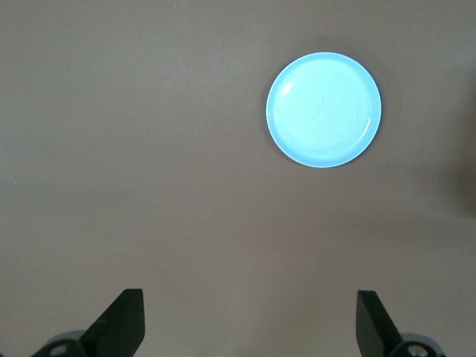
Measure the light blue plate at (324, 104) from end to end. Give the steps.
Real size ≈ 18.6 cm
Endpoints: (323, 52), (323, 167)
Apparent size = 167 - 52 = 115 px
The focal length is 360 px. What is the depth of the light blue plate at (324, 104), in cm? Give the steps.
Depth = focal length × real size / apparent size = 360 × 18.6 / 115 = 58.2 cm
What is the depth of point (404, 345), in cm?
11.0
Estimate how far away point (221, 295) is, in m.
0.689
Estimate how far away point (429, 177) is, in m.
0.604
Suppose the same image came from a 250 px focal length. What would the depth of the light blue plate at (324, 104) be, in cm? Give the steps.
Depth = focal length × real size / apparent size = 250 × 18.6 / 115 = 40.4 cm
